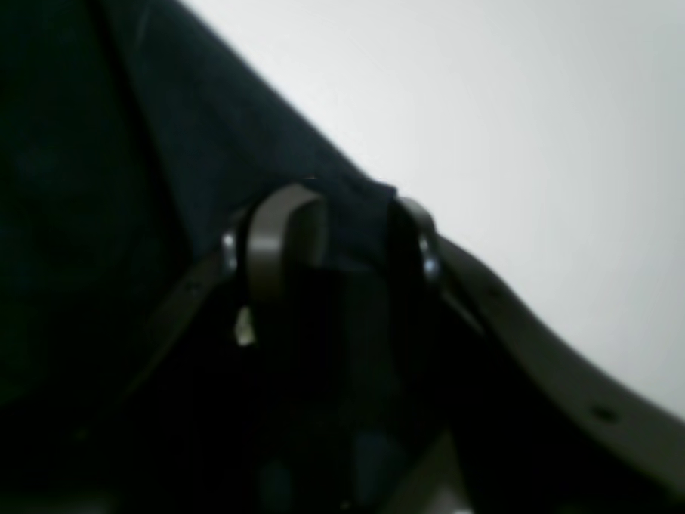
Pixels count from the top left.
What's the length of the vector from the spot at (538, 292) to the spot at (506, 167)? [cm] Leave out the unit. 4.4
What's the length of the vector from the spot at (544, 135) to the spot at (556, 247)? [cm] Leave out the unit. 3.8
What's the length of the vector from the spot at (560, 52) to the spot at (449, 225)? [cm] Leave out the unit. 6.8
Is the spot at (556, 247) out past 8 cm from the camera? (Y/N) Y
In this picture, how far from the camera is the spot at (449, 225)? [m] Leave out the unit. 0.138
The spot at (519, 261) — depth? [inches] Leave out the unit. 5.6
